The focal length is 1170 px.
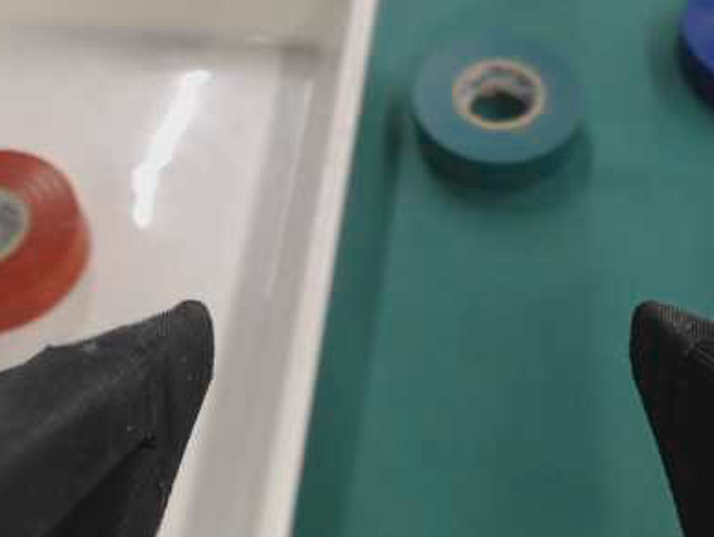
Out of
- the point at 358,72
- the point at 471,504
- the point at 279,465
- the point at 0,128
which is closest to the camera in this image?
the point at 279,465

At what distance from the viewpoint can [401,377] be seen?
0.44 m

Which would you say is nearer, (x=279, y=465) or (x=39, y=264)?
(x=279, y=465)

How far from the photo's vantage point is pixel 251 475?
42.0 cm

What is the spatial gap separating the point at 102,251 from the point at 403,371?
5.18 inches

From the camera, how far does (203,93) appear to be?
0.52m

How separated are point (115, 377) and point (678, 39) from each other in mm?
447

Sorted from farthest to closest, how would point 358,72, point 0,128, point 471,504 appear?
point 0,128, point 358,72, point 471,504

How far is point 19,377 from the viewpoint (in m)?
0.12

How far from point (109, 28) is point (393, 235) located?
0.562 feet

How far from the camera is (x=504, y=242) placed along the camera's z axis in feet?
1.54

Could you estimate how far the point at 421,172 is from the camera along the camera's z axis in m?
0.49

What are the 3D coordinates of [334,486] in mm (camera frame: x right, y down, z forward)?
(-8, 77, 417)

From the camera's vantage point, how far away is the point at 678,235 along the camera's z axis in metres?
0.47

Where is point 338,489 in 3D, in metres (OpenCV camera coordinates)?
(-0.007, 0.079, 0.417)

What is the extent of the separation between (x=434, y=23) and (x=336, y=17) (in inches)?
2.10

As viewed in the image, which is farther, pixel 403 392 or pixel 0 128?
pixel 0 128

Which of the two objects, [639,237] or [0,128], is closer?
[639,237]

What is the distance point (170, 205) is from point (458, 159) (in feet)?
0.39

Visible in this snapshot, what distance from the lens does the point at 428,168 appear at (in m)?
0.49

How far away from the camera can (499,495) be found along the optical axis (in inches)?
16.26

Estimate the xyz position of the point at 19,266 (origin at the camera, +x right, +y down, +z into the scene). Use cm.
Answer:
(-12.6, -0.1, 44.4)

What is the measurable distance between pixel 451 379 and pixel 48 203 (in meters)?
0.17
